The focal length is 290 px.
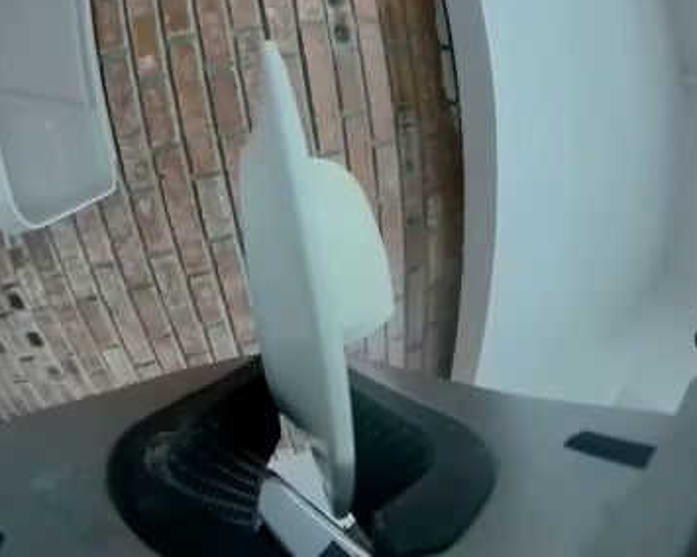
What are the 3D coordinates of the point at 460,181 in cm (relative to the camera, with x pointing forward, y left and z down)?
(68.5, -27.4, -22.2)

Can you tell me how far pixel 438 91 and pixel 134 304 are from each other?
2.576 feet

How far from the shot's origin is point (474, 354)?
77.6cm

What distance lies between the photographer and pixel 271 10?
37.2cm

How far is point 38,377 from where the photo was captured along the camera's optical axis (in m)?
0.469

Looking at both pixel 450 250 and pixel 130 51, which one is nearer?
pixel 130 51

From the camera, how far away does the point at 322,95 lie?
1.567ft

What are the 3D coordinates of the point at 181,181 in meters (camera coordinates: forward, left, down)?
(0.442, 0.289, -0.163)

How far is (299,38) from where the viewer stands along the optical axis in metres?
0.414

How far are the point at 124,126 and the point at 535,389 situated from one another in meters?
1.371

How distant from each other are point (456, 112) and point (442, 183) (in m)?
0.165

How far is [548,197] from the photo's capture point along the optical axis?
62.7cm

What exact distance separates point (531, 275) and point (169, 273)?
80.7 centimetres

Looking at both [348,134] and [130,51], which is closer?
[130,51]

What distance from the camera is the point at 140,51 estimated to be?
314 millimetres

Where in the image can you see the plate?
(311,240)

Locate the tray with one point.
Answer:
(26,83)

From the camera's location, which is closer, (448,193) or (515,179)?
(515,179)

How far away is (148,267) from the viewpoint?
0.481m
